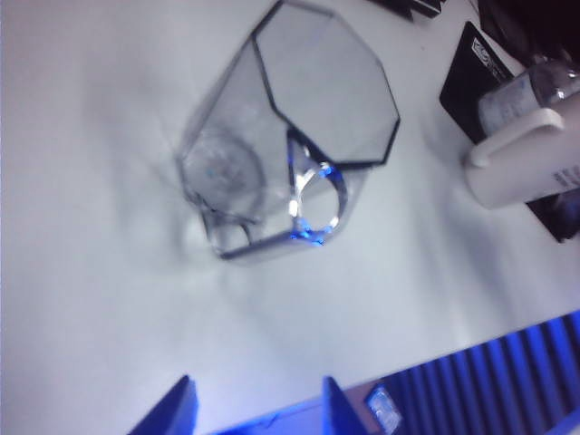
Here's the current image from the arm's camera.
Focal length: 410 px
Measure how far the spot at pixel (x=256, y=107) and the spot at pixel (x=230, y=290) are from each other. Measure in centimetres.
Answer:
11.4 cm.
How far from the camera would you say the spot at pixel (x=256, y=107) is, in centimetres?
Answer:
16.0 cm.
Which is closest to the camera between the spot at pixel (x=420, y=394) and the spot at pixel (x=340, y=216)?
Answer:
The spot at pixel (x=340, y=216).
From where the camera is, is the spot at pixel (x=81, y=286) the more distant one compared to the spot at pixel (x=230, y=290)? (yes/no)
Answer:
No.
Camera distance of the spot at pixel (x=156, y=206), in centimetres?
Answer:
22.4 cm.
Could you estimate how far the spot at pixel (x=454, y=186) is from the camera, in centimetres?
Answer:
41.4 cm.
